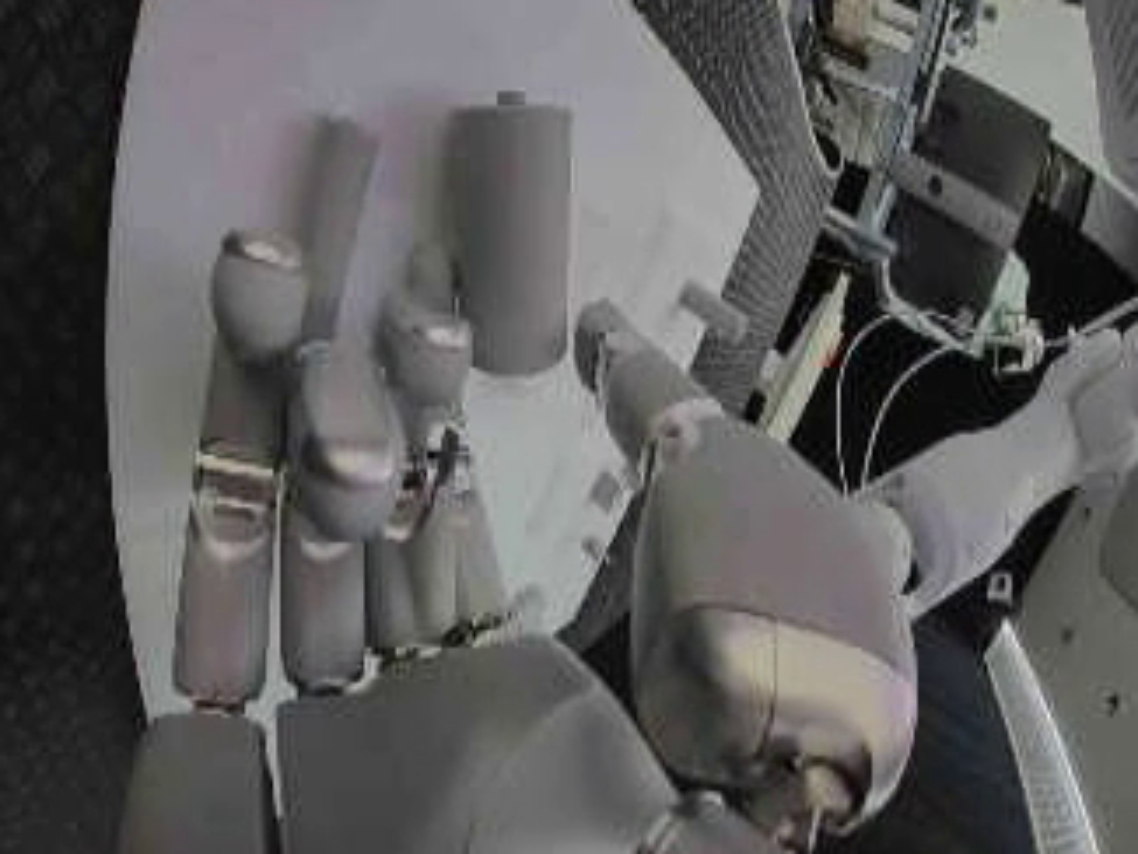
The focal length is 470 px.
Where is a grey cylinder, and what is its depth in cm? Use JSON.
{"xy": [509, 159], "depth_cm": 11.9}
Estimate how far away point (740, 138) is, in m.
0.278
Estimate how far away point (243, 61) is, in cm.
8.4
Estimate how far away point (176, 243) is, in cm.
8.9
